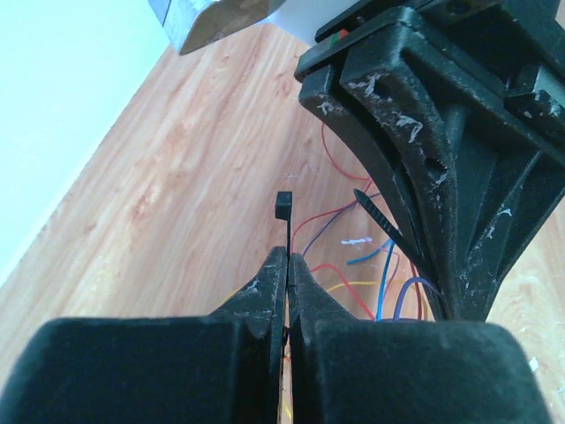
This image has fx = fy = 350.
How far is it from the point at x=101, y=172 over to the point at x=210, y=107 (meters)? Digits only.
0.176
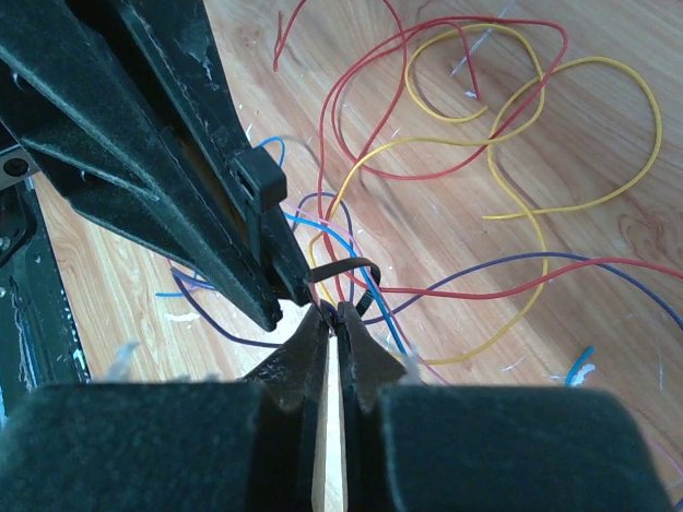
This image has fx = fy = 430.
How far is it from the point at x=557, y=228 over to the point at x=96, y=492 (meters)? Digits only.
0.215
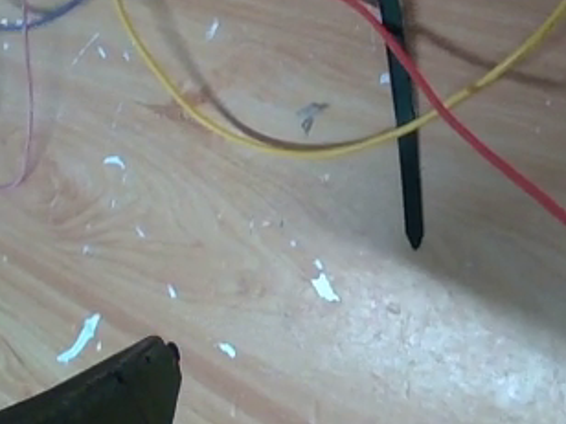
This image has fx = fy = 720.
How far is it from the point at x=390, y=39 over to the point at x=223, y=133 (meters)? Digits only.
0.058
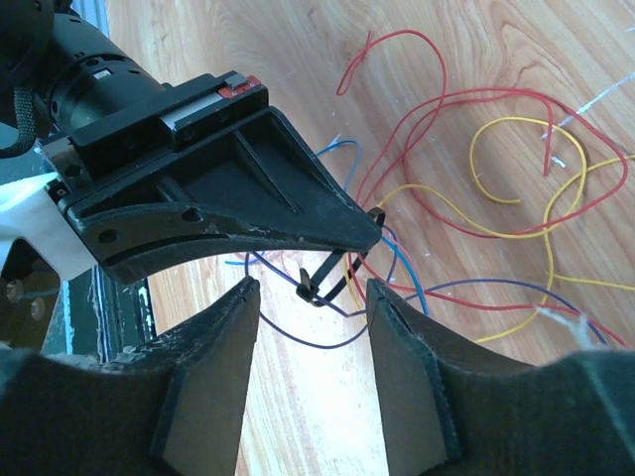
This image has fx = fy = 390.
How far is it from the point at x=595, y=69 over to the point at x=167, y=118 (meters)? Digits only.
0.256
